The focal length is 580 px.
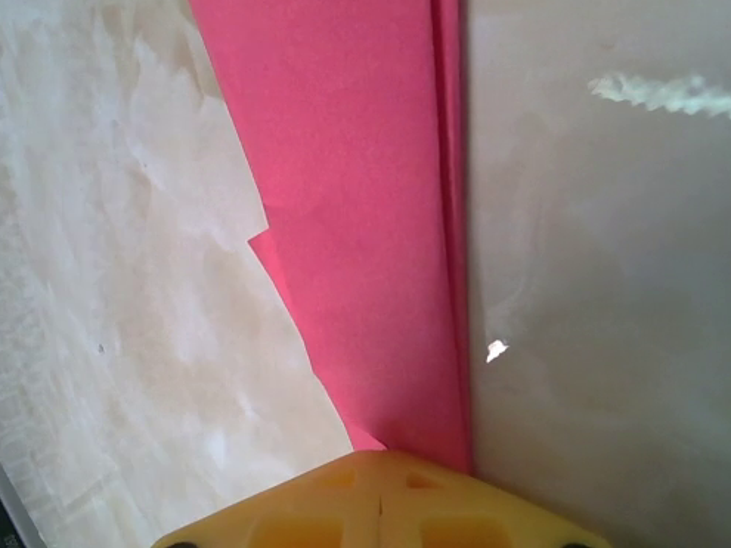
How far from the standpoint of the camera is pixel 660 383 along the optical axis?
0.060 meters

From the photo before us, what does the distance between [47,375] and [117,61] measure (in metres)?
0.161

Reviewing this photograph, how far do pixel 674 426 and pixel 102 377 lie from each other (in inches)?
7.05

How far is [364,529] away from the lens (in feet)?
0.220

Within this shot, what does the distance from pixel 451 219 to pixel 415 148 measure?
0.010 m

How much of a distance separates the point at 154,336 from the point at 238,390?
0.130 feet

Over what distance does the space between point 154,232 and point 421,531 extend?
10.1cm

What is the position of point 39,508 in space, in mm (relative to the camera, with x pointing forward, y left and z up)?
(314, 174, -125)

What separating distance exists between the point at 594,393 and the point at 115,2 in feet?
0.423

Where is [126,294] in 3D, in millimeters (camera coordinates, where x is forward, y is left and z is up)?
(162, 66, -6)

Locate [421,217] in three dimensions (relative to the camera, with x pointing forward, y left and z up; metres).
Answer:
(0.076, -0.007, 0.007)

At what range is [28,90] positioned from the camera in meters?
0.186

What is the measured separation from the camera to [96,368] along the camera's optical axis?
196 millimetres

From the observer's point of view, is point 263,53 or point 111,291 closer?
point 263,53

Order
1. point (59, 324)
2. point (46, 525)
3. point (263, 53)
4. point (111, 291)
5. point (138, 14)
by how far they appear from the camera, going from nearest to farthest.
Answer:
point (263, 53) → point (138, 14) → point (111, 291) → point (59, 324) → point (46, 525)

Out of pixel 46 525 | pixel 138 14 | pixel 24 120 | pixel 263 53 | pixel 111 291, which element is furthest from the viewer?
pixel 46 525

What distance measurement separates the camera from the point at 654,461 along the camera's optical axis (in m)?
0.063

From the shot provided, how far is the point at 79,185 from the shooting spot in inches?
6.71

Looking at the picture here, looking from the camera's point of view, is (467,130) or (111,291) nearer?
(467,130)

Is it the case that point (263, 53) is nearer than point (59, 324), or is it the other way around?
point (263, 53)

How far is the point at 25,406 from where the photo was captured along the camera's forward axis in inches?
11.27

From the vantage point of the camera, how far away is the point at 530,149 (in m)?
0.065

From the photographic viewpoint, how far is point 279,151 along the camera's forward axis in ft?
0.308
